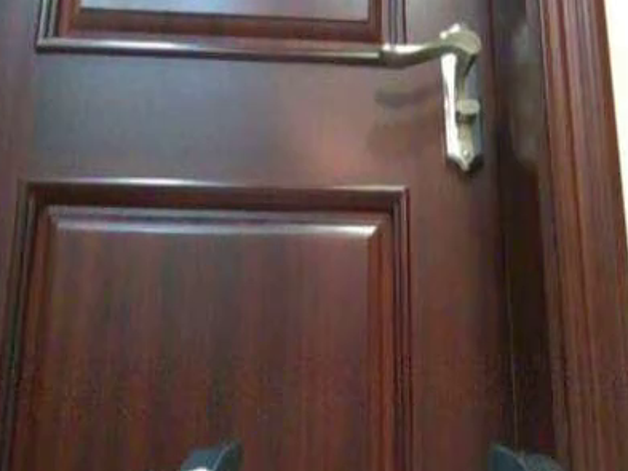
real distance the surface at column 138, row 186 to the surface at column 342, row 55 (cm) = 27.2
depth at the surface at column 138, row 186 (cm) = 61.1
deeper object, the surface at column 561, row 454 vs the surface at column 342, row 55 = surface at column 342, row 55
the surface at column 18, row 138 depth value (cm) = 62.0
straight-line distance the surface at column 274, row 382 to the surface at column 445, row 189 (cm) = 26.3
